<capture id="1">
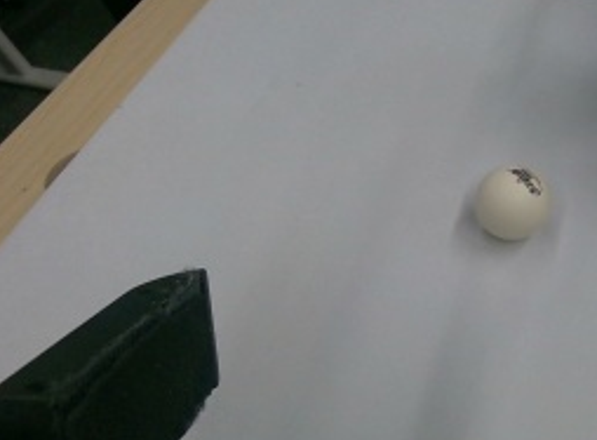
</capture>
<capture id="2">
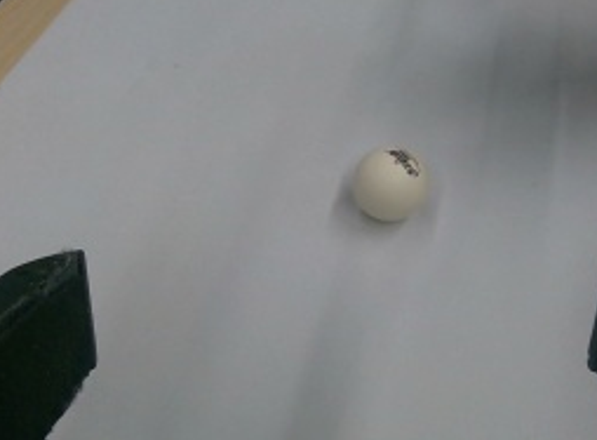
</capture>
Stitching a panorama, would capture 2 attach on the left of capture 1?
no
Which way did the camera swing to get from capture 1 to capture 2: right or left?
right
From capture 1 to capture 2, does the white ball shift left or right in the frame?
left
